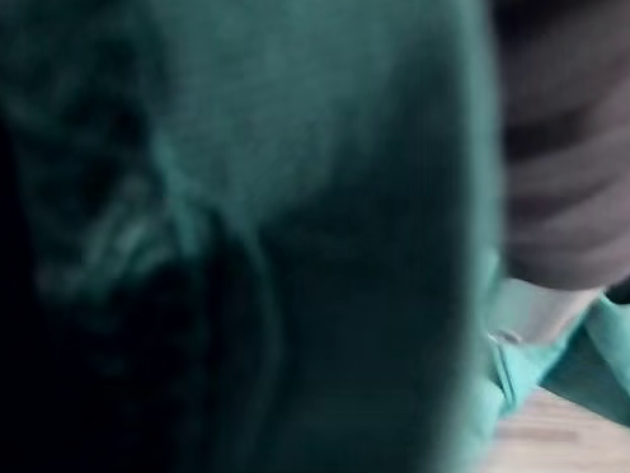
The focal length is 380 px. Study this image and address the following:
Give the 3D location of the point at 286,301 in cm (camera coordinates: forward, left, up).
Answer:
(6.6, 0.5, -1.1)

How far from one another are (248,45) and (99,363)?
6.2 cm

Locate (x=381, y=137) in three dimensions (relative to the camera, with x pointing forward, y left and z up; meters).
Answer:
(0.066, -0.011, 0.016)

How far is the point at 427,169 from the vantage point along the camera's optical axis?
0.216ft

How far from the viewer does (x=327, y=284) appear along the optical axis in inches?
2.66

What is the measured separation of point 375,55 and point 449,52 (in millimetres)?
18

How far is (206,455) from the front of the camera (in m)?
0.062

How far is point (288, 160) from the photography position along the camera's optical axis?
0.065 metres

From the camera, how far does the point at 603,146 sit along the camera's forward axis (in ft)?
0.256

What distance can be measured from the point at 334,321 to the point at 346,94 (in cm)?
4.0

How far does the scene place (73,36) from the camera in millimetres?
67

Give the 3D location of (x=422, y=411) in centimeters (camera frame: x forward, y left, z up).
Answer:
(6.8, -2.0, -3.3)

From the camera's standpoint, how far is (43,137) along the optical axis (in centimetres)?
7.0

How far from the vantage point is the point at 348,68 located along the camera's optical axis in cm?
8.0

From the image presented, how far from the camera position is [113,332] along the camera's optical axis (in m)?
0.061

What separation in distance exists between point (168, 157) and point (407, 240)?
0.145 ft

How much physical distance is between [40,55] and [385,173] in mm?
59
